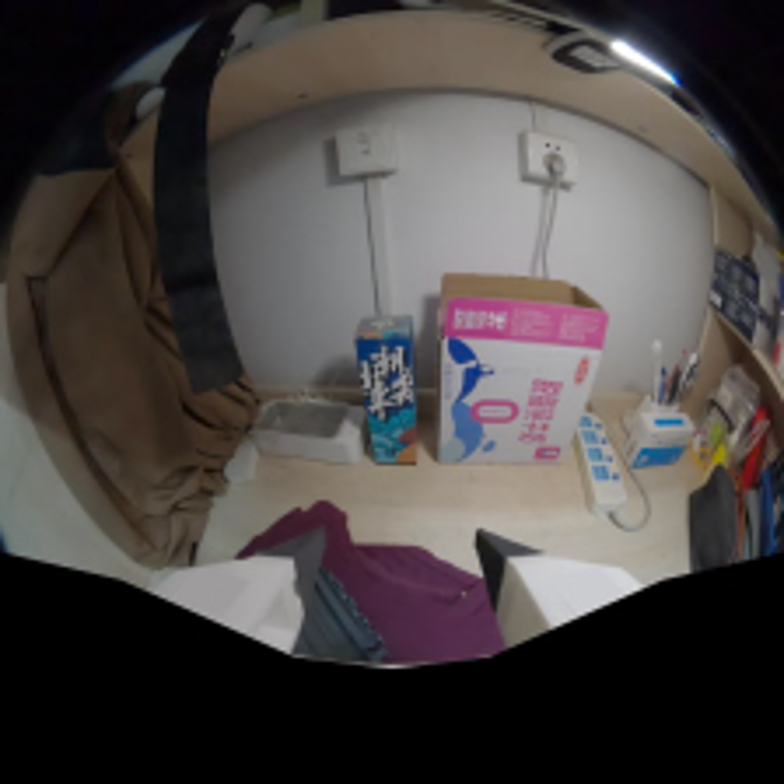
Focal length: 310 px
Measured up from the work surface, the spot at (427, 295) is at 0.220 m.
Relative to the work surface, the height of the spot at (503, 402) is 0.132 m.
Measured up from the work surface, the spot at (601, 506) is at 0.024 m.
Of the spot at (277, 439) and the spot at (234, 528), the spot at (234, 528) is lower.
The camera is 0.394 m above the work surface.
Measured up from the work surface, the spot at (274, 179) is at 0.473 m.
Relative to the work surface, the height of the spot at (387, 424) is 0.093 m.
